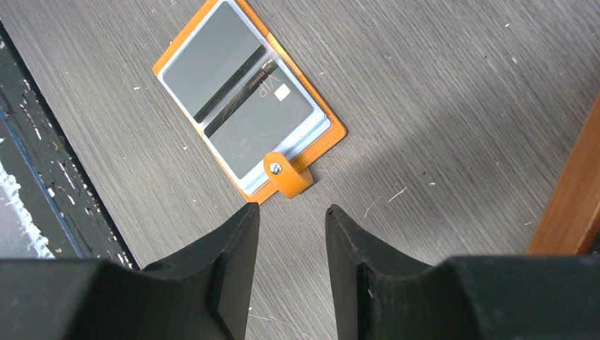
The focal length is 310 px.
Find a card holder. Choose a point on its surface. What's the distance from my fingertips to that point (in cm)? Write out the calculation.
Where the fingertips would meet: at (290, 211), depth ≈ 14.9 cm
Card holder: at (259, 113), depth ≈ 23.9 cm
Forward = object depth - fingertip depth = 23.9 - 14.9 = 9.0 cm
Right of the fingertips ≈ -2.6 cm
Down from the fingertips ≈ -6.5 cm
Straight-line distance = √(forward² + right² + down²) = √(9.0² + (-2.6)² + (-6.5)²) = 11.4 cm
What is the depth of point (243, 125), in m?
0.245
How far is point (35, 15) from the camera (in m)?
0.328
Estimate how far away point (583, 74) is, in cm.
17.7
